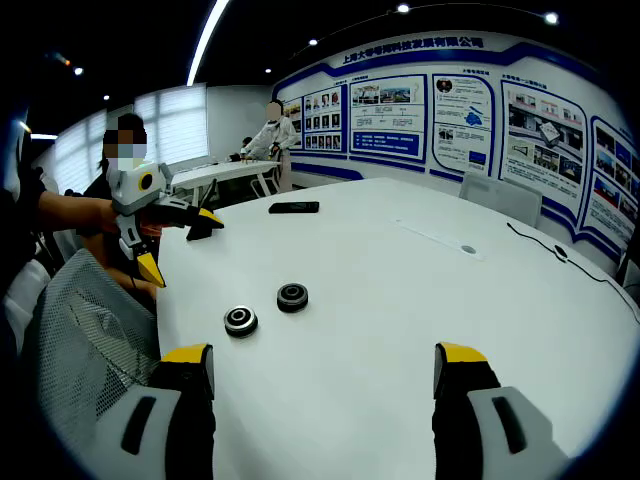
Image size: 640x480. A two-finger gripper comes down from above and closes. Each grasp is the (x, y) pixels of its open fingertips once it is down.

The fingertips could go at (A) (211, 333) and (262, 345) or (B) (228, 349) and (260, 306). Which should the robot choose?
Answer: B

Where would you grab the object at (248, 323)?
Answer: [[218, 332], [264, 317]]

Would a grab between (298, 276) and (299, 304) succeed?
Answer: No

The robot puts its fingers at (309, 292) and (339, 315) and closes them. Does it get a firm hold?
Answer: No

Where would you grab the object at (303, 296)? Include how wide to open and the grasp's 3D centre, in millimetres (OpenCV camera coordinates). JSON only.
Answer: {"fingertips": [[270, 302], [315, 298]], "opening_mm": 63, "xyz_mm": [-43, 74, 288]}

